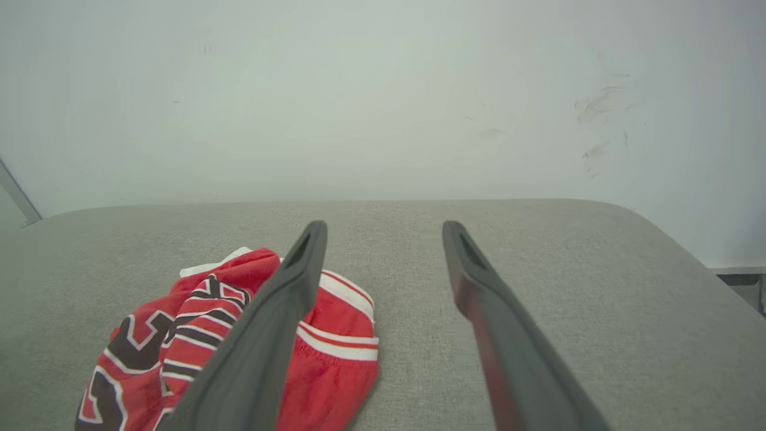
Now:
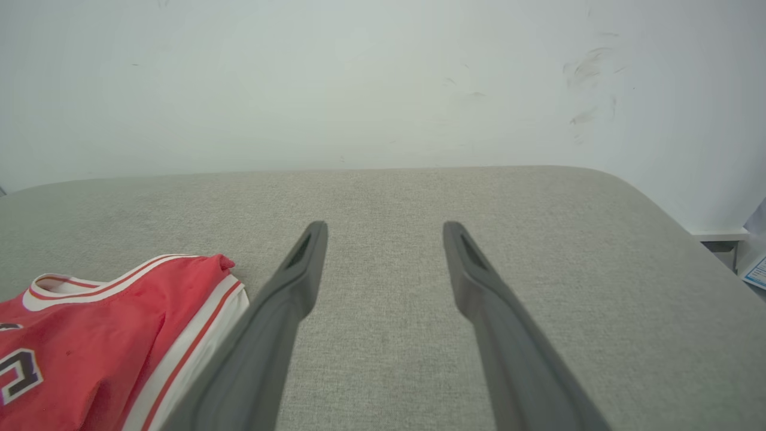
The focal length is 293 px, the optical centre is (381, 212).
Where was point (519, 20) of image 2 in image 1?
[530, 63]
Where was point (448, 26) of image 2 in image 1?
[463, 68]
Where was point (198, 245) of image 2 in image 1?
hidden
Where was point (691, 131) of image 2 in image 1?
[704, 165]
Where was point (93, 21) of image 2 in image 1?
[137, 62]
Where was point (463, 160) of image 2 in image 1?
[478, 192]
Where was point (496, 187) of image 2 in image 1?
[512, 220]
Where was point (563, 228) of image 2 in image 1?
[579, 263]
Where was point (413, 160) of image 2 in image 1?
[429, 191]
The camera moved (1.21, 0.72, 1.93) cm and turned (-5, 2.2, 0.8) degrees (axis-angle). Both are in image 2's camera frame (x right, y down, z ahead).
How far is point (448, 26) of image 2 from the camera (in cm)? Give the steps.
Same point in image 1: (463, 68)
Lens distortion: small
With the camera's turn undone = (463, 68) rotated by (5, -2.2, -0.8) degrees = (452, 35)
Disparity in y = 35 − 26 = 9 px, too small to triangulate
Depth ≈ 49.1 cm
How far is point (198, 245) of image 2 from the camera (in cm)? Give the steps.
Same point in image 1: hidden, so can't triangulate
Depth ≈ 31.7 cm
